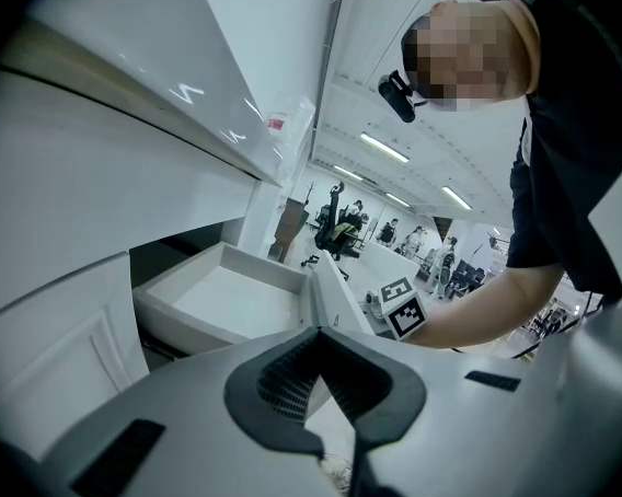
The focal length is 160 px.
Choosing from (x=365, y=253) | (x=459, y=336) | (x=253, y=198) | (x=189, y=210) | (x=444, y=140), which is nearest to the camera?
(x=189, y=210)

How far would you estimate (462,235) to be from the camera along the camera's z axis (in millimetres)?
4463

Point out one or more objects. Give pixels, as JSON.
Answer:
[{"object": "open drawer", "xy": [225, 297]}]

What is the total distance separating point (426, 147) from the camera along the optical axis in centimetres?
273.8

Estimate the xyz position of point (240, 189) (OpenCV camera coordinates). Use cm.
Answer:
(-13.4, -11.0, 29.2)

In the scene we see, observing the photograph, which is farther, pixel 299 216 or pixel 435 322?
pixel 299 216

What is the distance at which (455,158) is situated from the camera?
90.02 inches

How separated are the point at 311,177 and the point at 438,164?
401.0 cm

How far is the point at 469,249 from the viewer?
14.184 feet

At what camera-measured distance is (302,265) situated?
2.245 meters

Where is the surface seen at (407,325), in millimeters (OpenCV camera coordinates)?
(153, 124, 226)

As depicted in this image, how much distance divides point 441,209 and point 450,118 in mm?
4046

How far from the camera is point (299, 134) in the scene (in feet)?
2.791

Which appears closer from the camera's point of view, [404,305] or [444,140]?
[404,305]

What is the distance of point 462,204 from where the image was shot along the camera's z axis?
3642 mm

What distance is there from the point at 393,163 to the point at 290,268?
16.702 ft

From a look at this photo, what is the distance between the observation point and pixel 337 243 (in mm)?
2061

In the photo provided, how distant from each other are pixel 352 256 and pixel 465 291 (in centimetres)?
524.2
